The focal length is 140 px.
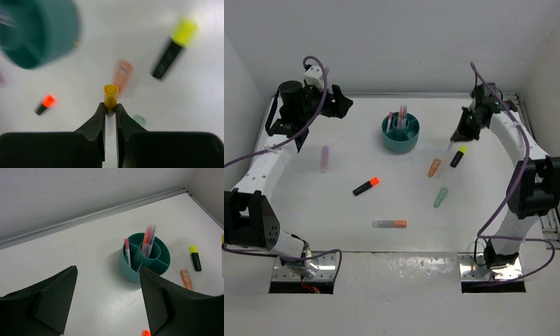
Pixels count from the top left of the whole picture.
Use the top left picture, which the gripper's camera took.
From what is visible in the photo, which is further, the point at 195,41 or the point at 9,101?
the point at 9,101

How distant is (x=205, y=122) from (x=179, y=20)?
19.6 cm

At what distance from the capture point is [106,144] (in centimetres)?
41.3

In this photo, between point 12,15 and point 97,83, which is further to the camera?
point 97,83

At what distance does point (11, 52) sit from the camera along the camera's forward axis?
28.4 centimetres

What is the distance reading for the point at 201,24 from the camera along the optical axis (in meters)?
0.214

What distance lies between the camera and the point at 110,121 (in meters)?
0.145

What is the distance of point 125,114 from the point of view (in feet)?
0.355

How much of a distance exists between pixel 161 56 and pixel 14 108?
547 mm

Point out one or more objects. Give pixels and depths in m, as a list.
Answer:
- thin pen (111, 93): 0.123 m

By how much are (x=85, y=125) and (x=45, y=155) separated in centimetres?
5.9

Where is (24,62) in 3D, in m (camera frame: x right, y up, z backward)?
(-0.174, 0.043, -0.287)

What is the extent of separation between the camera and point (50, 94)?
16.38 inches

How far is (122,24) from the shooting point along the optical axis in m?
0.259

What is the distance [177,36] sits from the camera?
8.66 inches

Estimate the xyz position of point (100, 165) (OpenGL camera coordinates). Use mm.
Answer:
(-6, -44, -77)

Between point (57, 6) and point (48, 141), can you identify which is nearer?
point (48, 141)

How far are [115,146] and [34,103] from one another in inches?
11.48
